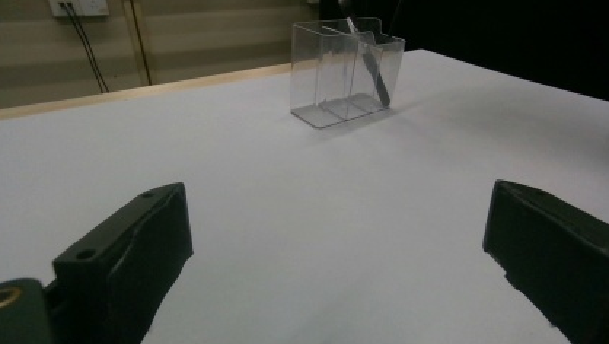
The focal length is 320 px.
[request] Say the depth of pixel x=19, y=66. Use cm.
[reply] 108.2
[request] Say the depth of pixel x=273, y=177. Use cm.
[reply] 27.6
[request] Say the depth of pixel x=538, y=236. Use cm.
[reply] 7.4
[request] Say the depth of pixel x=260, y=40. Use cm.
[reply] 159.0
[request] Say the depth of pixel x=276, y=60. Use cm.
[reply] 170.3
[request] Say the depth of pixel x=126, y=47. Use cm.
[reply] 126.0
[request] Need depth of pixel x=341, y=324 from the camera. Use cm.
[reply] 17.0
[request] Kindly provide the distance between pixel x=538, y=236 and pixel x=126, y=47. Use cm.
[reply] 150.6
